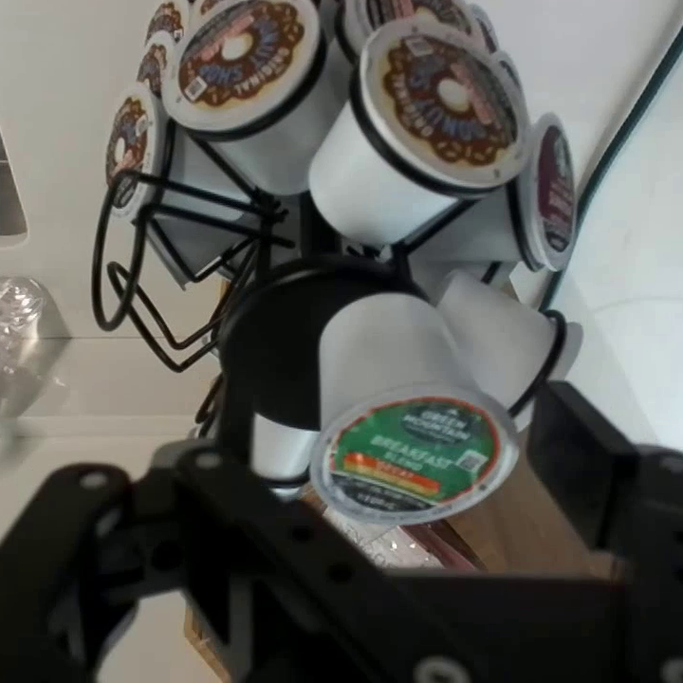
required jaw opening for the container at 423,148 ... 4.4 centimeters
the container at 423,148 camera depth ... 16.4 centimeters
